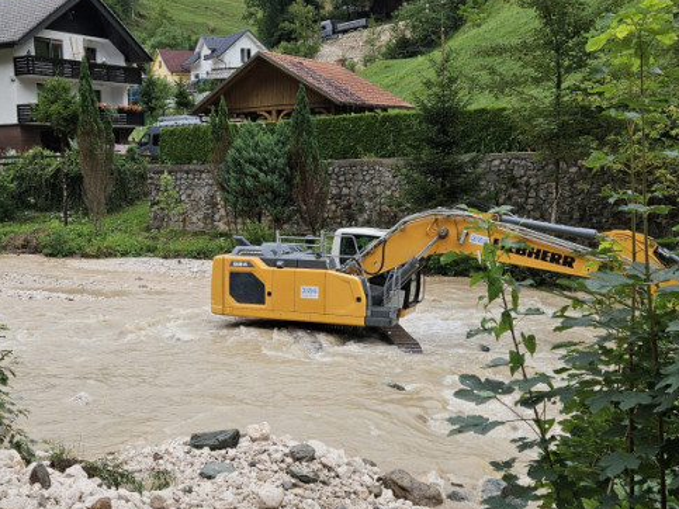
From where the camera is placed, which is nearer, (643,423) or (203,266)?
(643,423)

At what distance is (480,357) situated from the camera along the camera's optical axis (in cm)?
1114

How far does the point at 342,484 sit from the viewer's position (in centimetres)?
572

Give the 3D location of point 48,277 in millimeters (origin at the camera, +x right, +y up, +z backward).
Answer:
(-7721, -615, -18076)

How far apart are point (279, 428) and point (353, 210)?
1482 centimetres

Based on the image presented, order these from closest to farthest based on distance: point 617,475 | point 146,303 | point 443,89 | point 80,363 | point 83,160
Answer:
1. point 617,475
2. point 80,363
3. point 146,303
4. point 443,89
5. point 83,160

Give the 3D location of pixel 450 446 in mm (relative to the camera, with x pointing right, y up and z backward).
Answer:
(1155, -2027, -7516)

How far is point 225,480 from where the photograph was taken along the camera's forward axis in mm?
5265

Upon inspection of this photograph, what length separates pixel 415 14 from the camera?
41.8 metres

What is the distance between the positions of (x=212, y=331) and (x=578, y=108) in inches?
381

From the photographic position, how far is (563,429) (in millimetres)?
2620

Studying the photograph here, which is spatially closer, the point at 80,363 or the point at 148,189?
the point at 80,363

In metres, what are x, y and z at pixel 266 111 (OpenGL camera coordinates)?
(-2.77, 5.32, -26.25)

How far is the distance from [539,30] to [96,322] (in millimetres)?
12216

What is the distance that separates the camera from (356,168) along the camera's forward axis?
2188 centimetres

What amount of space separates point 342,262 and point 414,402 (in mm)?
3169

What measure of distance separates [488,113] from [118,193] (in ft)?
48.2

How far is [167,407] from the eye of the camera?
27.4ft

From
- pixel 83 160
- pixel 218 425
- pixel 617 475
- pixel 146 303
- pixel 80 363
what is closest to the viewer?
pixel 617 475

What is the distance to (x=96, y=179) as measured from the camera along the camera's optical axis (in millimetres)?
23757

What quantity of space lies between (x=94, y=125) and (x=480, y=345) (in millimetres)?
16852

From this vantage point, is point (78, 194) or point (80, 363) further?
point (78, 194)

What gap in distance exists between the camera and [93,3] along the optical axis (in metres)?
33.9
